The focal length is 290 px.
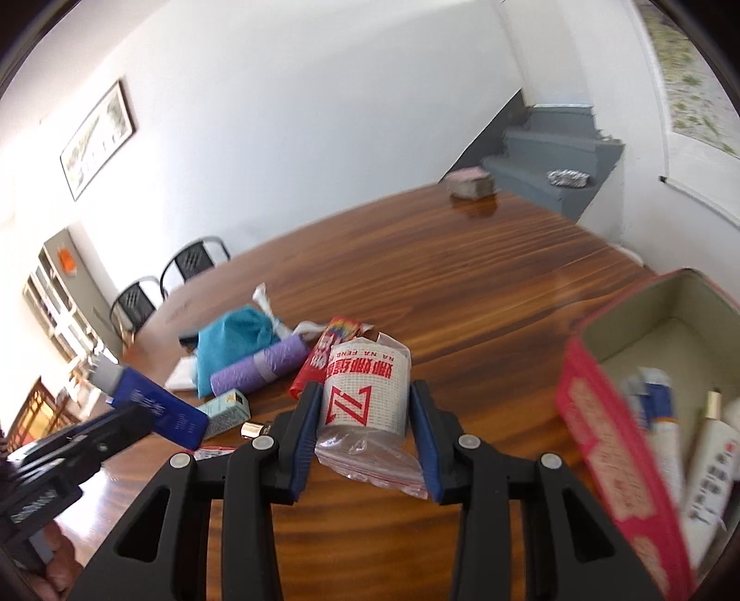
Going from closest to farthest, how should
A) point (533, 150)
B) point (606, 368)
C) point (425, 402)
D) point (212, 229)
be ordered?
point (425, 402)
point (606, 368)
point (533, 150)
point (212, 229)

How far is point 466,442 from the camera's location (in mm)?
78

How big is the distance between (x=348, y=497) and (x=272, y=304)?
320mm

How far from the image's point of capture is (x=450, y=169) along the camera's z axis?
1.65 m

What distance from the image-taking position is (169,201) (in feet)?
5.56

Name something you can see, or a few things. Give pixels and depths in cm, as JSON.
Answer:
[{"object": "blue bottle", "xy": [157, 412], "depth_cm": 14.0}, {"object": "box", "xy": [597, 416], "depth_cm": 10.1}]

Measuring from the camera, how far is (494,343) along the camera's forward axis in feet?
0.73

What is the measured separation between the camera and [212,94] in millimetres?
1285

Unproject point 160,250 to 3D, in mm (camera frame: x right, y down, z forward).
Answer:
(-1694, -563, 1912)

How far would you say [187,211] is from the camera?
5.757ft

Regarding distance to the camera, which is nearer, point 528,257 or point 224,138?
point 528,257

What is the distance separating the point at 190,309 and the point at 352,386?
23.40 inches

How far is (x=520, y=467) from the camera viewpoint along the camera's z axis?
2.62 inches

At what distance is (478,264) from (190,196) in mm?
2135

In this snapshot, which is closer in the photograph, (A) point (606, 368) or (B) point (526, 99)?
(A) point (606, 368)

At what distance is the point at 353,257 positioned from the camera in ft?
1.50

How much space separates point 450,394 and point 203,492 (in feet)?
0.59

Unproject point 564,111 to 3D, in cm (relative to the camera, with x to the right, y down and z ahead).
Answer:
(114.5, -117.6, 99.3)
